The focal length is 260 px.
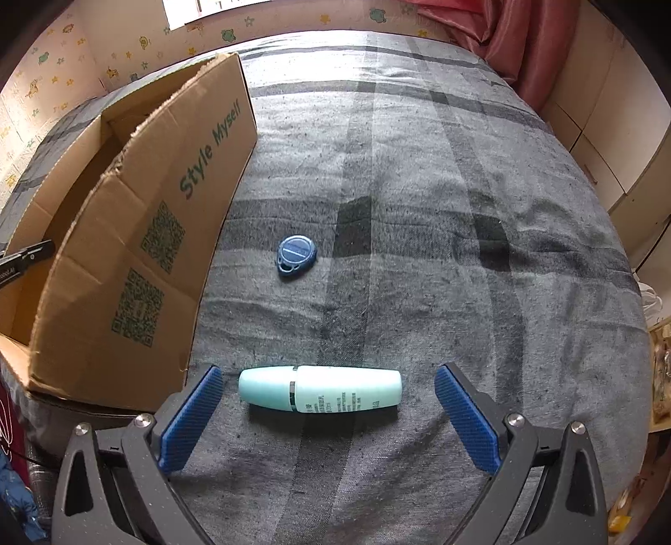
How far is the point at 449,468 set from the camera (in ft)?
0.364

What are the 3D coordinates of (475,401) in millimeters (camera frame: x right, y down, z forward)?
(54, 41, 78)

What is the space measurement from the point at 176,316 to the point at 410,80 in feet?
1.607

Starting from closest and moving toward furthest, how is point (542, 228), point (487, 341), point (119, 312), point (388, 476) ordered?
point (119, 312) < point (388, 476) < point (487, 341) < point (542, 228)

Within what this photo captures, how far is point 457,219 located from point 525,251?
67mm

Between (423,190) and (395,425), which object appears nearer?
(395,425)

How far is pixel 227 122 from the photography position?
0.569 ft

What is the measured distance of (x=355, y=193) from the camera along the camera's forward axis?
0.668 feet

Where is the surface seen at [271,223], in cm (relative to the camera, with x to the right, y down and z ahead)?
(-4.6, -5.3, 19.4)

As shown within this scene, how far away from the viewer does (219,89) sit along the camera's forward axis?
0.148m

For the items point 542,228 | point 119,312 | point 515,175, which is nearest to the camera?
point 119,312

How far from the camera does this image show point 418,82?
0.324 m

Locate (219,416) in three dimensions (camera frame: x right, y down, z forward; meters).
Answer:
(-0.067, 0.077, 0.133)

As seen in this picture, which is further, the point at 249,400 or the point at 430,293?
the point at 430,293

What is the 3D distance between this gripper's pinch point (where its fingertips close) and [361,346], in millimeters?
27

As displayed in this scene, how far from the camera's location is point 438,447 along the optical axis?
0.118 meters

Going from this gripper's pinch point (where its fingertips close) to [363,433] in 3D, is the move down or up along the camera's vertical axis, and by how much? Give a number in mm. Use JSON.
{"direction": "down", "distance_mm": 42}

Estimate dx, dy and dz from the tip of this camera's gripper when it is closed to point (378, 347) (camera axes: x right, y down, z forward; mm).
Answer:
(27, -3, 20)

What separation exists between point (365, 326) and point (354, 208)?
0.315ft

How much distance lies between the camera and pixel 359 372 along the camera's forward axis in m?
0.129

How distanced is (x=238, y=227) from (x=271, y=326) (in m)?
0.089

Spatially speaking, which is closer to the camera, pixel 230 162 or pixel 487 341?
pixel 487 341

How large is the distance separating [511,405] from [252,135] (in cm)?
33.0

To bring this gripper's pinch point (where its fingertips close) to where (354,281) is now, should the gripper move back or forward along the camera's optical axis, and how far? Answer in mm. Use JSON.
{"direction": "forward", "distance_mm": 40}

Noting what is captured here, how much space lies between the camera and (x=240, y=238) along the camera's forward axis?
0.190 meters

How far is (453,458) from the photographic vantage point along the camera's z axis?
0.373 feet

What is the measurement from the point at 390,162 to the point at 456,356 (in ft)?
0.593
